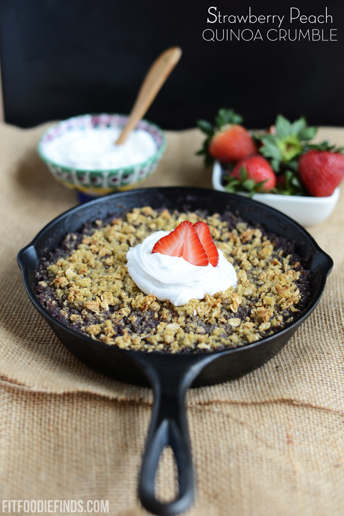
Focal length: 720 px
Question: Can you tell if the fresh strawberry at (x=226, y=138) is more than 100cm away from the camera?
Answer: no

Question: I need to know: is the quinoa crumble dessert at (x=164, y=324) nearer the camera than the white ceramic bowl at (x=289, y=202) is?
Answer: yes

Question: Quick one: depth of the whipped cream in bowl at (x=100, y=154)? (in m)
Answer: 0.61m

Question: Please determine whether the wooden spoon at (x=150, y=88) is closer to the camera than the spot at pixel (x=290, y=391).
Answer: no

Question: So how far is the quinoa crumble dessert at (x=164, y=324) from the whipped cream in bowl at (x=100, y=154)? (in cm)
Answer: 21cm

